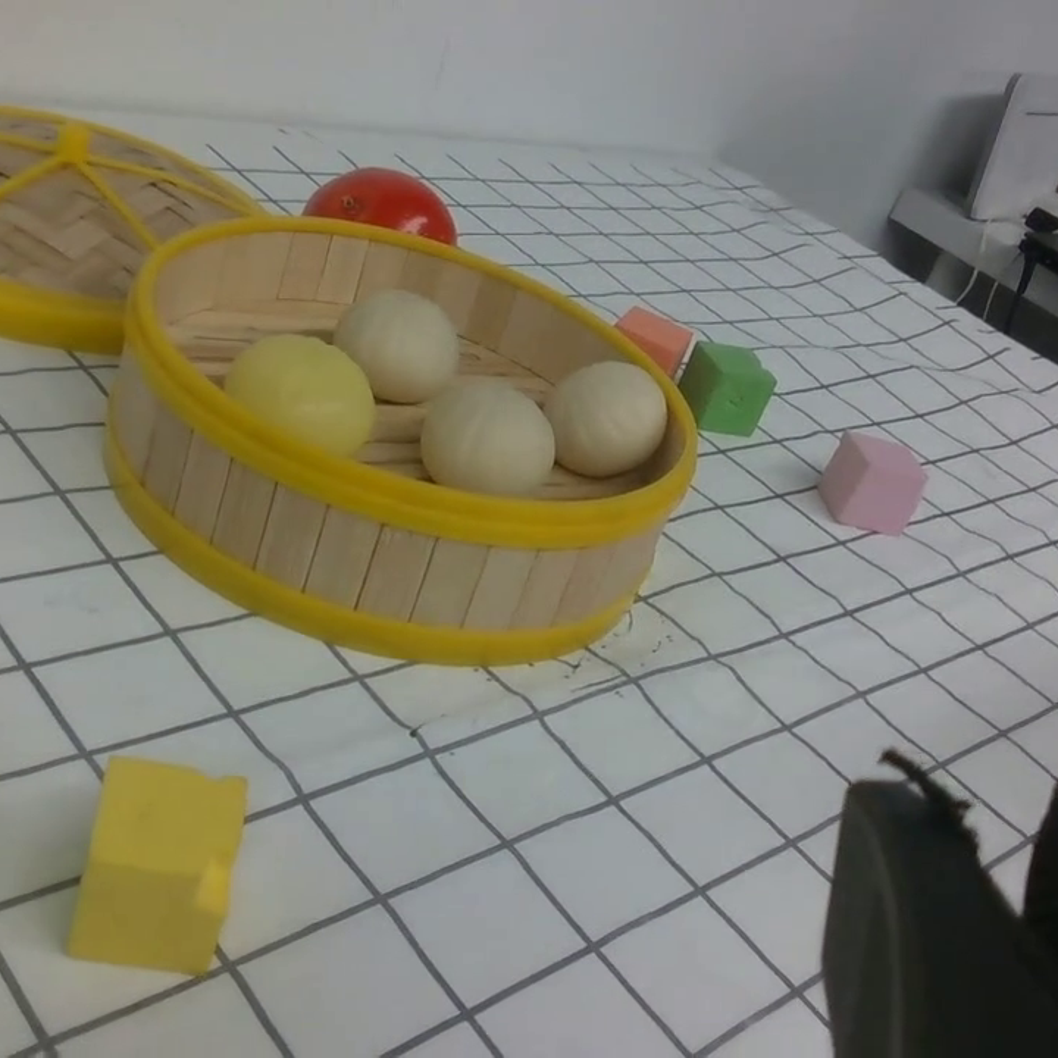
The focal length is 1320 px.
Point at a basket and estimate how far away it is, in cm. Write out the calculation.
Pixel: (420, 570)
Edges: (123, 355), (658, 534)
Apparent span = sqrt((658 - 123)**2 + (534 - 355)**2) = 564 px
Real span ~ 19.5 cm
Depth = focal length * real span / apparent span = 1320 * 19.5 / 564 = 45.6 cm
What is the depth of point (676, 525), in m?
0.583
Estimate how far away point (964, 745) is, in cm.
50.9
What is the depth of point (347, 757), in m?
0.397
